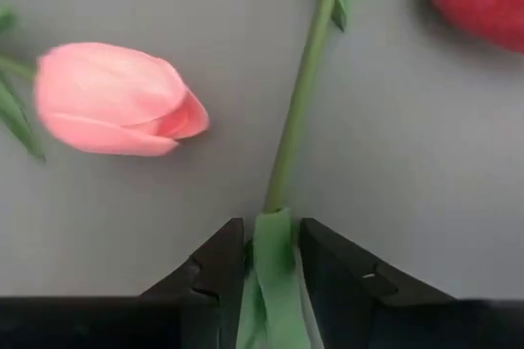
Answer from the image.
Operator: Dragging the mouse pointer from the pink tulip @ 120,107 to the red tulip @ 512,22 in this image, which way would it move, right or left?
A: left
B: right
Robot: B
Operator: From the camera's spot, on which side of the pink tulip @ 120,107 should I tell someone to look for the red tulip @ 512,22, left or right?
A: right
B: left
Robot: A
